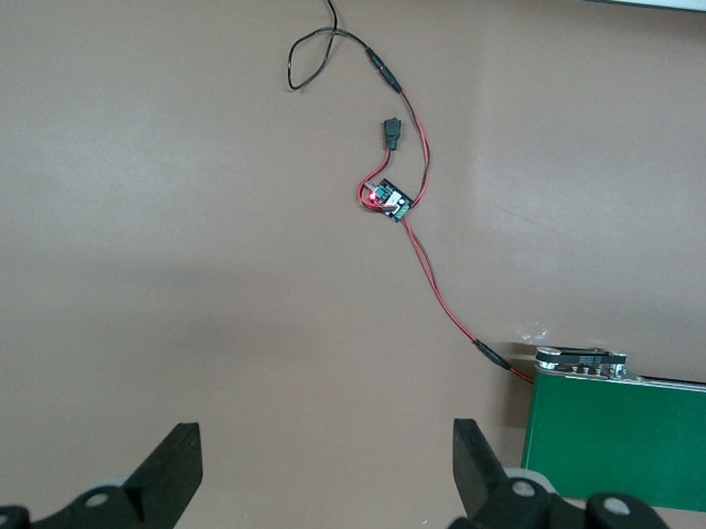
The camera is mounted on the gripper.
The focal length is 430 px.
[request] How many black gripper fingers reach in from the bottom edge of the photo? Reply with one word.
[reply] Two
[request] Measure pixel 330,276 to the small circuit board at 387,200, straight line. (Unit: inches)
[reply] Approx. 4.9 in.
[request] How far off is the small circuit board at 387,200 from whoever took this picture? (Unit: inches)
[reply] Approx. 21.4 in.
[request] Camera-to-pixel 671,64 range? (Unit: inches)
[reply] Approx. 20.9 in.
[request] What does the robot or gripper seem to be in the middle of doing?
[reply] It seems to be getting ready to handle some wired electronics lying on a flat surface.
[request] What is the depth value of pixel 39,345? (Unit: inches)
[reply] Approx. 22.7 in.
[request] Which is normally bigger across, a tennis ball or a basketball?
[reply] A basketball
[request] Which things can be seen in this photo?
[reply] There are red and black wires with dark connectors, a little circuit board, a green box-like object with metal fittings on top, and black gripper parts.
